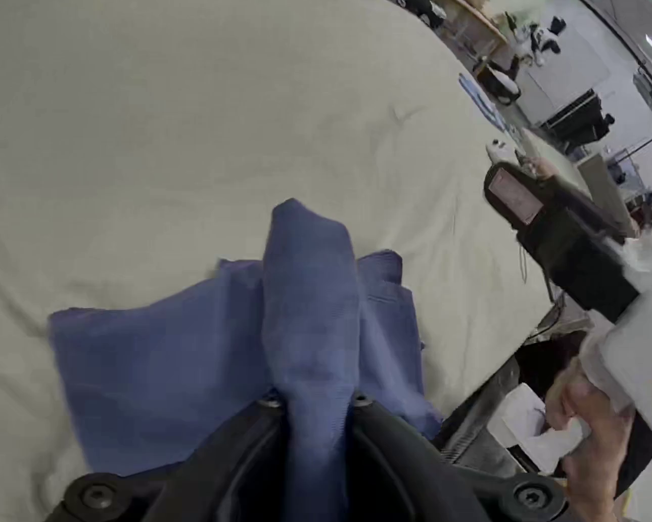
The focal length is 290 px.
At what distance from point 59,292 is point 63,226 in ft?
0.161

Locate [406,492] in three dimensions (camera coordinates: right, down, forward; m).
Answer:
(0.019, 0.053, 0.050)

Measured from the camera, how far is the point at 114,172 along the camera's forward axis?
178mm

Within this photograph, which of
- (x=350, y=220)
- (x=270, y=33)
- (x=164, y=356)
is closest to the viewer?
(x=164, y=356)

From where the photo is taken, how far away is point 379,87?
403mm

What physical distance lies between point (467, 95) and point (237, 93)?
0.678 metres

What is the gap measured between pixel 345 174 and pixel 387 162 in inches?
3.02

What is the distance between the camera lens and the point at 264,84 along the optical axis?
11.27 inches

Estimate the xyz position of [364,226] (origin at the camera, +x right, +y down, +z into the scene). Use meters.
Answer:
(0.038, -0.033, 0.279)

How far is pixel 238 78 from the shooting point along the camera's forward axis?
0.892 feet

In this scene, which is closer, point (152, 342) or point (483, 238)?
point (152, 342)

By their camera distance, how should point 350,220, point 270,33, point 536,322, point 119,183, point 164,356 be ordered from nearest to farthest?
point 164,356 < point 119,183 < point 350,220 < point 270,33 < point 536,322

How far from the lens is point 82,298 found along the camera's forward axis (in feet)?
0.469

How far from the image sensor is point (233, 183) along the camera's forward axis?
22.5cm

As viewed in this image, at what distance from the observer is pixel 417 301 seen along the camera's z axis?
27.9 cm

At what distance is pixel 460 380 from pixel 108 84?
478 millimetres

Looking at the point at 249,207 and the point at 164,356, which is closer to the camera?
the point at 164,356

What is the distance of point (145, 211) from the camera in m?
0.183

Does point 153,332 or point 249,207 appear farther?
point 249,207

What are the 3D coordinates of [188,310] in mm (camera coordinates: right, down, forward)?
(-86, 31, 166)

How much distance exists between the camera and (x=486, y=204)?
434 millimetres

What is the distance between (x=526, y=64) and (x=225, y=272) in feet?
14.392

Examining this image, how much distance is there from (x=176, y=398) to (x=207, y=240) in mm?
114
